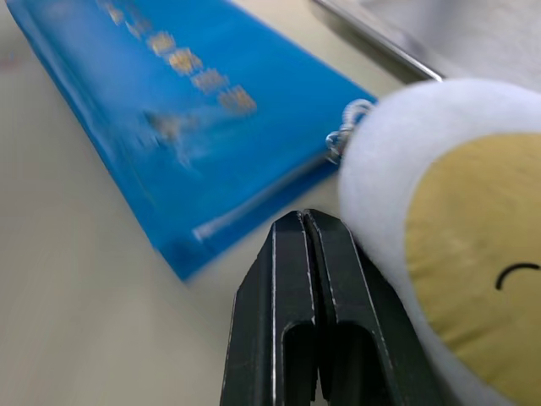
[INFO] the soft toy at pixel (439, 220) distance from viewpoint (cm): 6.1
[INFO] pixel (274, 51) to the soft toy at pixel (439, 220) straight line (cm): 10.4
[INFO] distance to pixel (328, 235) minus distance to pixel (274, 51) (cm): -6.2
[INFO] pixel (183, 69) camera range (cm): 13.4
